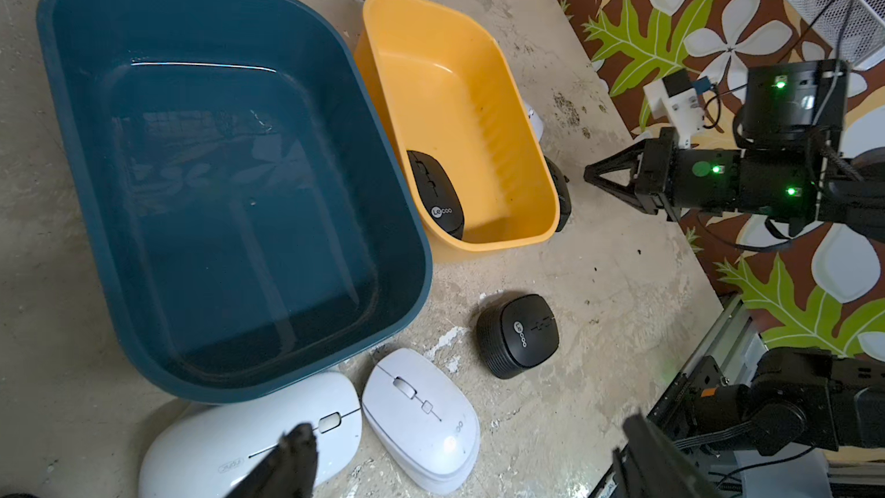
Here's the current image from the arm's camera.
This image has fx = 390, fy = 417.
Question: Am I to the right of the white mouse at 209,454, meaning I should slide left? True or false?
Answer: True.

Question: if the hand moves 4 centimeters straight ahead, does it still fall short of the white mouse at 209,454
True or false?
Answer: True.

